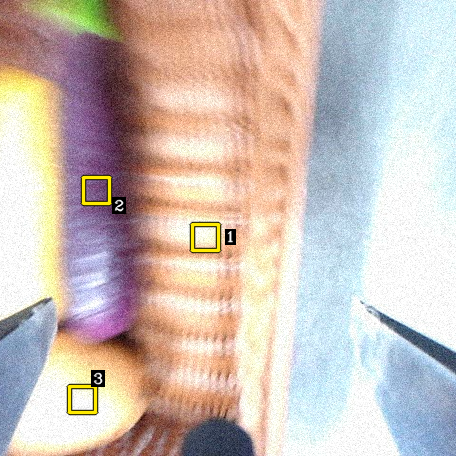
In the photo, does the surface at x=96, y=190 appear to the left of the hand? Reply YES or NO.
YES
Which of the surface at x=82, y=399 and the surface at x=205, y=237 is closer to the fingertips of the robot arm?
The surface at x=82, y=399
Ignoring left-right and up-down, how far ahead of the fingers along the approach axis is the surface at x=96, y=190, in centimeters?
Approx. 6.7 cm
